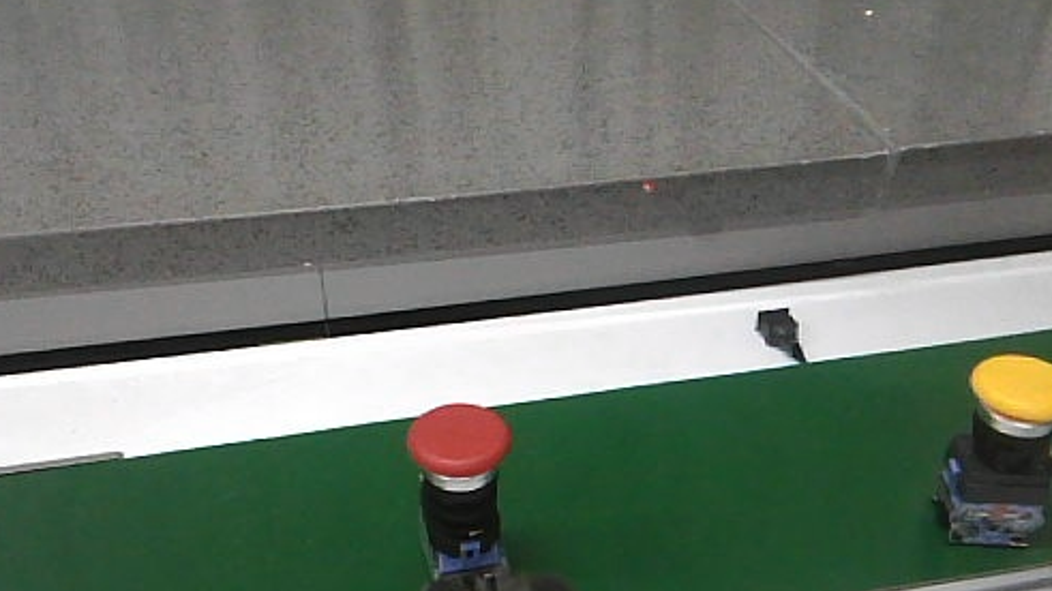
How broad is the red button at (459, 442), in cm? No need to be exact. 4 cm
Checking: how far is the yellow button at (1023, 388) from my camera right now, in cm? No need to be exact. 40 cm
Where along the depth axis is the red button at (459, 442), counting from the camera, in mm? 381 mm
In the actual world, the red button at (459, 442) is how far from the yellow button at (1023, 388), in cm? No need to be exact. 21 cm
